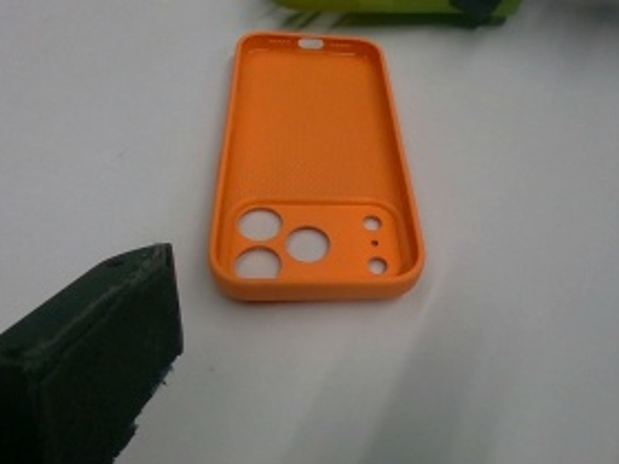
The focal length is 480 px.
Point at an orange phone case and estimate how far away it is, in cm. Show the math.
Pixel: (315, 164)
Endpoints: (217, 166), (407, 166)
Apparent size = 407 - 217 = 190 px
True size ~ 7.6 cm
Depth = focal length * true size / apparent size = 480 * 7.6 / 190 = 19.2 cm
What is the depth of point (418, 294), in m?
0.177
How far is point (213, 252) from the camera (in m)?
0.162
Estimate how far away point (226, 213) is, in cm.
18.4
